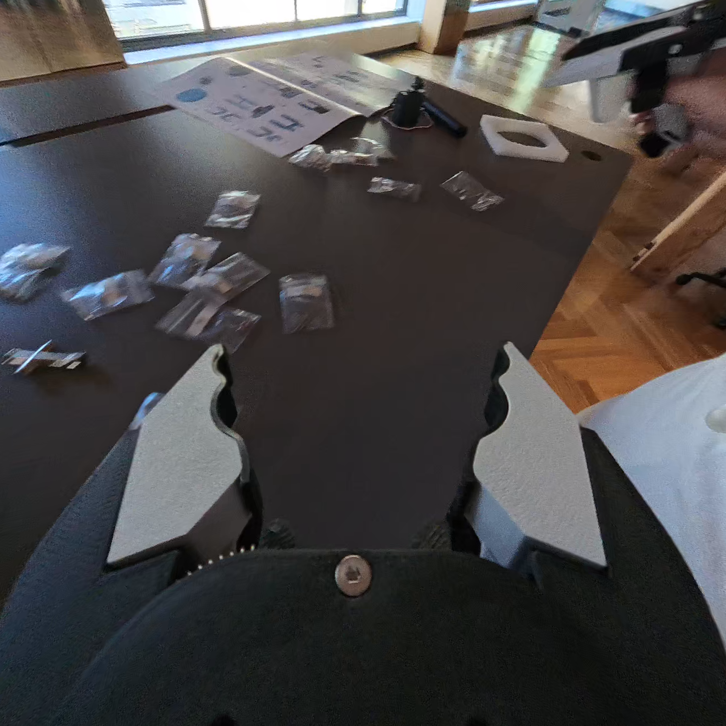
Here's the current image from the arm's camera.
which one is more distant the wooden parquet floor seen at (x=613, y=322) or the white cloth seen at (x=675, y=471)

The wooden parquet floor lies farther out.

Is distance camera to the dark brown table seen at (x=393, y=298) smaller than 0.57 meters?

yes

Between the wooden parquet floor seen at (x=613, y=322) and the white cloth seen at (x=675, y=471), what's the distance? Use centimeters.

It's about 220.3 centimeters.

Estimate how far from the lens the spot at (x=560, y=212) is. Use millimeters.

About 400 millimeters.

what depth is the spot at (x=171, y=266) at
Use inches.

Depth: 10.6 inches.

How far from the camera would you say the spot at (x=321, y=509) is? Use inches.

The depth is 7.0 inches.

